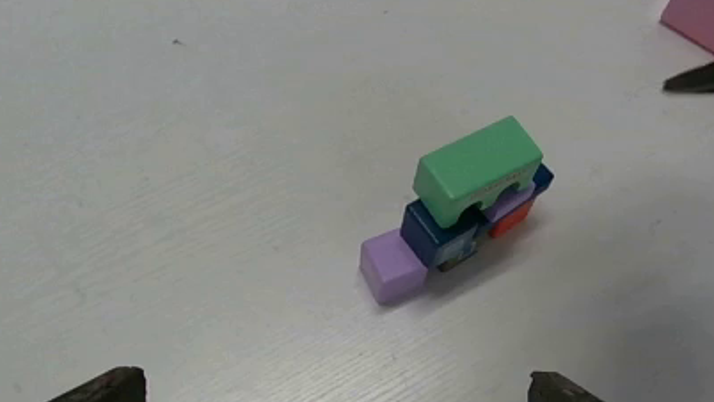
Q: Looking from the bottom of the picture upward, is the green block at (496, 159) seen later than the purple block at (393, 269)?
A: yes
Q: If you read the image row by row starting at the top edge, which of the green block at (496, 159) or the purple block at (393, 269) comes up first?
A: the green block
